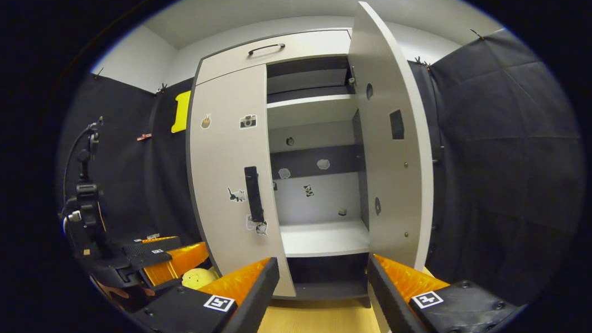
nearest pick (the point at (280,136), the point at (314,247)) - The point at (314,247)
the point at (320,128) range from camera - 626 mm
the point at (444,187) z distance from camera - 681 mm
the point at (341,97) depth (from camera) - 413 mm
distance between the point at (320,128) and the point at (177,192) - 775 mm
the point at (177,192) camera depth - 774 mm
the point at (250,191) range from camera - 350 mm
